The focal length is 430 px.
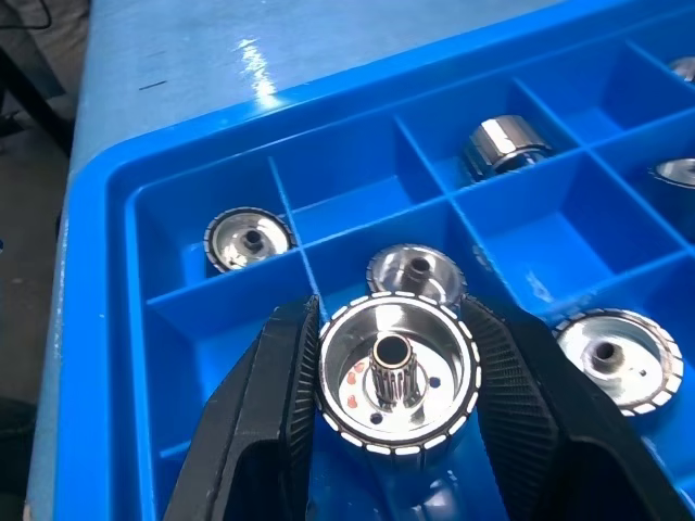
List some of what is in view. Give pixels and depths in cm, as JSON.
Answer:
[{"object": "small shiny silver roller", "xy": [399, 376], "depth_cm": 8.4}]

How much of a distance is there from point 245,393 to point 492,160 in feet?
0.458

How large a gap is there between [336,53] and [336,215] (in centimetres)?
15.5

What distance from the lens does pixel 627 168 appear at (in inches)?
6.70

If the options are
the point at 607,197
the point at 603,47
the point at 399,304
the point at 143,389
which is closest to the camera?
the point at 399,304

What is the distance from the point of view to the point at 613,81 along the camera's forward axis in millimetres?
197

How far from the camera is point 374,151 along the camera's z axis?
18.6cm

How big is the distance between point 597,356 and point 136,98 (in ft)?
1.001

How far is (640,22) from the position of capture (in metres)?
0.180

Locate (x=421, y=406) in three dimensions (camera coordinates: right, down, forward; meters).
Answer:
(0.016, 0.030, 0.087)

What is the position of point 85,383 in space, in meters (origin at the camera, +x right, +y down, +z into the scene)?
(-0.067, 0.032, 0.110)

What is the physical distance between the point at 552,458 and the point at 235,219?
13.5 cm

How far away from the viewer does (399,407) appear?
0.087 metres

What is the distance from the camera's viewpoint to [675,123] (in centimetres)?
16.1

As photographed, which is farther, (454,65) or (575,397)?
(454,65)

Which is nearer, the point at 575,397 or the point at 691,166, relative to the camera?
the point at 575,397

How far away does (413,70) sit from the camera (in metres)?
0.166

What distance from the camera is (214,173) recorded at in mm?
169
